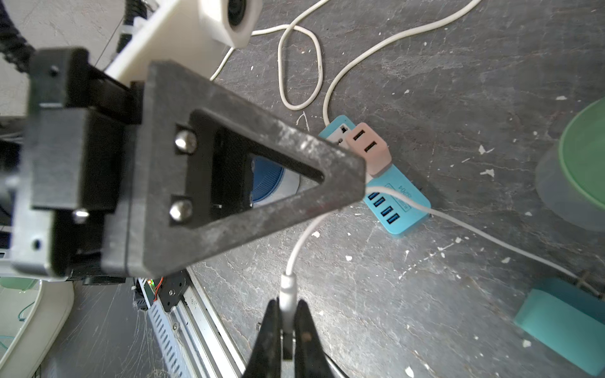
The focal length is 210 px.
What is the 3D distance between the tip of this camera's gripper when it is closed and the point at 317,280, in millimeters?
193

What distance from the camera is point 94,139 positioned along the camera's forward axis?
62mm

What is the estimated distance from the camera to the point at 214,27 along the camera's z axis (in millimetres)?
94

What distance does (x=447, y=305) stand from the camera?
0.680ft

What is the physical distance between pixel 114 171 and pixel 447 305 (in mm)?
275

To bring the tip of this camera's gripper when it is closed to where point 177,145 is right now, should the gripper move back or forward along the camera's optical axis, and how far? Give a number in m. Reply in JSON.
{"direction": "back", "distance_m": 0.027}

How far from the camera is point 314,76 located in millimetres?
374

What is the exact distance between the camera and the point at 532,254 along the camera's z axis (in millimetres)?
176

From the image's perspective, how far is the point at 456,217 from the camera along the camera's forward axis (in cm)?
22.2

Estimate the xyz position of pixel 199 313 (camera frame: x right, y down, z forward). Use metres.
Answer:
(-0.154, 0.194, 0.356)

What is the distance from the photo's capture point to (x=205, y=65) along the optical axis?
0.103 m

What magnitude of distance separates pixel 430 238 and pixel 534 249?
0.078 m

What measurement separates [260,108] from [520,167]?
0.892 feet

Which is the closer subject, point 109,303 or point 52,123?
point 52,123

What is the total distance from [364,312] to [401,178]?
0.479 ft

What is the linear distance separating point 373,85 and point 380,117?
0.176ft

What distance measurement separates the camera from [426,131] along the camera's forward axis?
0.849 ft

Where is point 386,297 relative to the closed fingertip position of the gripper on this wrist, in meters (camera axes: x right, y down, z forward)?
(0.104, 0.061, 0.137)

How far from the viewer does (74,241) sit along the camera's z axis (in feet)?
0.221

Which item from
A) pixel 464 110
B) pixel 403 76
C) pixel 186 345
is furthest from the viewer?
pixel 186 345

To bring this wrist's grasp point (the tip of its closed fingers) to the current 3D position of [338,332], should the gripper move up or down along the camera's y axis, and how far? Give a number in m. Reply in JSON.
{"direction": "down", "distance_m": 0.105}

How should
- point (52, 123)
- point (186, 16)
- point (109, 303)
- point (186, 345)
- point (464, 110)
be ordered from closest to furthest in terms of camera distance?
point (52, 123)
point (186, 16)
point (464, 110)
point (186, 345)
point (109, 303)

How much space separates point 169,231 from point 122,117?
0.040 m

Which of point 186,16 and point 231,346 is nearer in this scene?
point 186,16

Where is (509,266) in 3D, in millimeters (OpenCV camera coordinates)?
(200, 66, 194)

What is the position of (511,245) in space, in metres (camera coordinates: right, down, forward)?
(0.205, 0.048, 0.197)

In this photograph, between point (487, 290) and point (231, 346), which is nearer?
point (487, 290)
